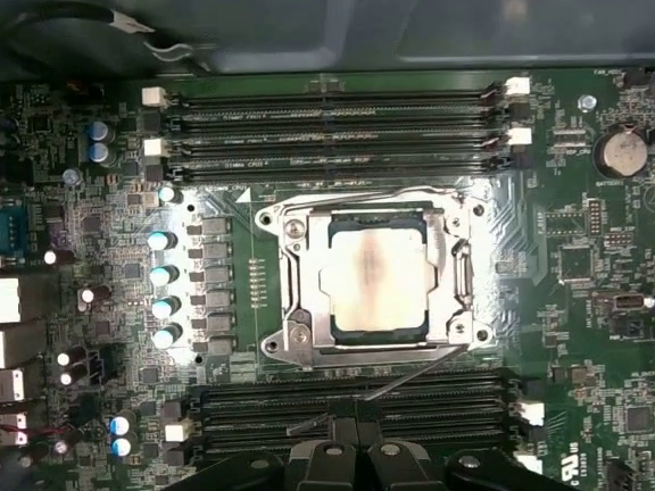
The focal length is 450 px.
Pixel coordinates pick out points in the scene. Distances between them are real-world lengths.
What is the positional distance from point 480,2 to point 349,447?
0.143 metres

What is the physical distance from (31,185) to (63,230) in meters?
0.023

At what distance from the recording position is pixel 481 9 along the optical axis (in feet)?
0.499

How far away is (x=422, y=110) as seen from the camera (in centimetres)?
20.0

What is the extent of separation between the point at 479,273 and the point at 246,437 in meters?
0.127

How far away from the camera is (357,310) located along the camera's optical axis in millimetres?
194

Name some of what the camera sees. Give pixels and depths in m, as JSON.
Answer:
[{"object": "cpu", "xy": [375, 275], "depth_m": 0.194}, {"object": "thin metal lever", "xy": [407, 377], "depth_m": 0.202}]

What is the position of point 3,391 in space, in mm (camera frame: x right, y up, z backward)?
(-131, -59, -180)

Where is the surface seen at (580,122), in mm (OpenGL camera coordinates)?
(116, 57, -205)

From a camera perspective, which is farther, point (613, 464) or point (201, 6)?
point (613, 464)

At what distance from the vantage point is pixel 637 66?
20.4cm

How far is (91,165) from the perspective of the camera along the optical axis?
0.195 metres

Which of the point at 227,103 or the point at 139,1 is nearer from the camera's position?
the point at 139,1

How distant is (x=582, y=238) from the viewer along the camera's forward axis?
0.206m

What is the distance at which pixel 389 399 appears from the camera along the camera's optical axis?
0.200m

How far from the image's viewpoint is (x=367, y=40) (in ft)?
0.570

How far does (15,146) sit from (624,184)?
273 millimetres
